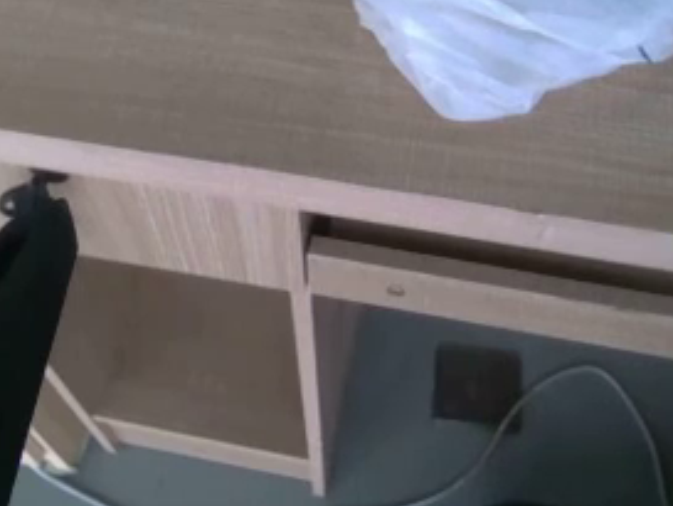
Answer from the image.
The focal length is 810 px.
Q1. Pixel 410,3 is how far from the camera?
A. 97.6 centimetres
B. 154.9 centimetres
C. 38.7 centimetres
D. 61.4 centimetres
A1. C. 38.7 centimetres

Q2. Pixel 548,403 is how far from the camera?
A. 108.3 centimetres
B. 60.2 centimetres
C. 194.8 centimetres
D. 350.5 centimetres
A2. A. 108.3 centimetres

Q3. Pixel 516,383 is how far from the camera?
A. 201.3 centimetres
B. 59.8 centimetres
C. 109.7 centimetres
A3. C. 109.7 centimetres

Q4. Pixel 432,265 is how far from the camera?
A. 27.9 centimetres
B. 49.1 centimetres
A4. B. 49.1 centimetres

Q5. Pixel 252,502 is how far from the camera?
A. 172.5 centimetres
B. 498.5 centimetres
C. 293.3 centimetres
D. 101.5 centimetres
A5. D. 101.5 centimetres

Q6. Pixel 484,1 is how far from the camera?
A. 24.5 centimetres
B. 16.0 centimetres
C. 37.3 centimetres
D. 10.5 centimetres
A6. C. 37.3 centimetres

